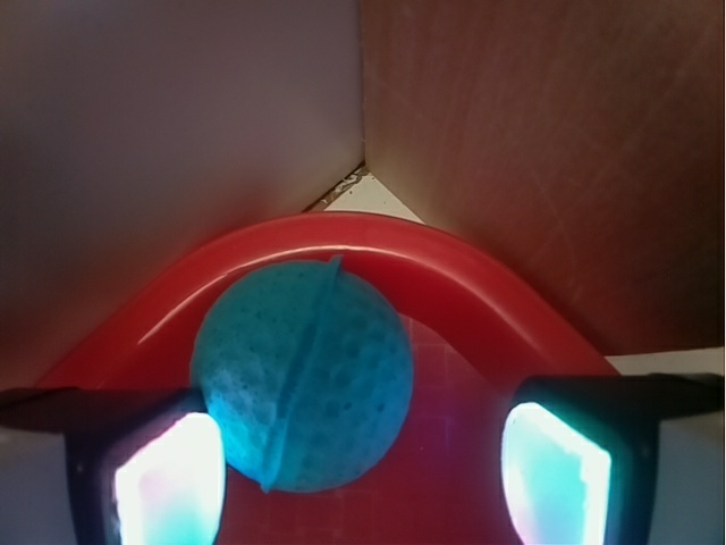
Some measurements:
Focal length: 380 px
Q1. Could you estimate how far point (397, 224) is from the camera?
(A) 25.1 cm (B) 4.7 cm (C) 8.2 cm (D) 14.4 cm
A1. C

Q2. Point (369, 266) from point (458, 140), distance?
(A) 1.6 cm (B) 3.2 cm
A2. B

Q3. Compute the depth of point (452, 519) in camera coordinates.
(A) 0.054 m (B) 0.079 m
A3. B

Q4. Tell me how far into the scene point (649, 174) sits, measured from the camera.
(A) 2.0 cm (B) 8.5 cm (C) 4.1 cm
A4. C

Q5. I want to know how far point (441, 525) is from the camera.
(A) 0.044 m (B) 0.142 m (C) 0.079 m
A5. C

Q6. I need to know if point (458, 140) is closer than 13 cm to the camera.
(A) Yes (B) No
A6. A

